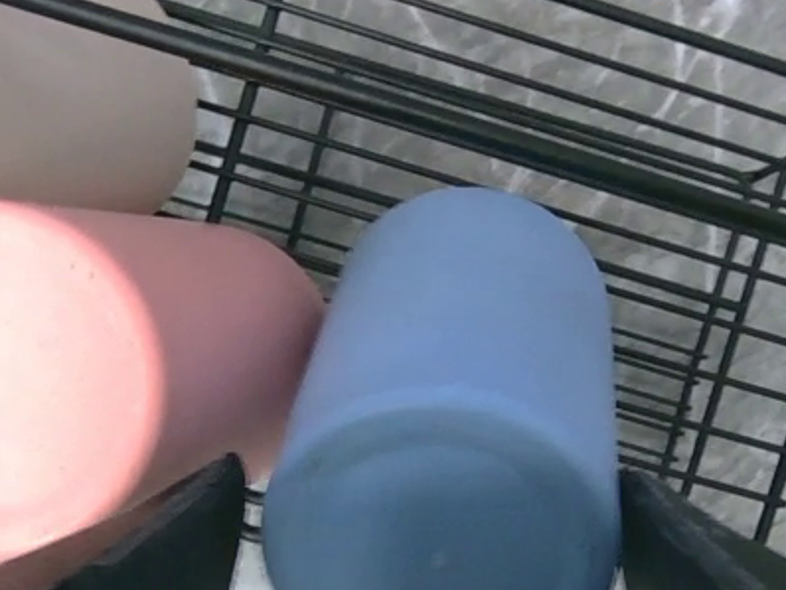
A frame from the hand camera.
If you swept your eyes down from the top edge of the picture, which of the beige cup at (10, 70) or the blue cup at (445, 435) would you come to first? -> the beige cup
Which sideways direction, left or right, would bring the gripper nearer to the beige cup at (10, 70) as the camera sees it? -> left
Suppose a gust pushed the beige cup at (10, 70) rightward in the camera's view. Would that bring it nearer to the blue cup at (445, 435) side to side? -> yes
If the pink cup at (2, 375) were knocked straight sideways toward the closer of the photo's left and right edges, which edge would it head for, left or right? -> left
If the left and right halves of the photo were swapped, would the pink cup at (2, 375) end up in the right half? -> yes
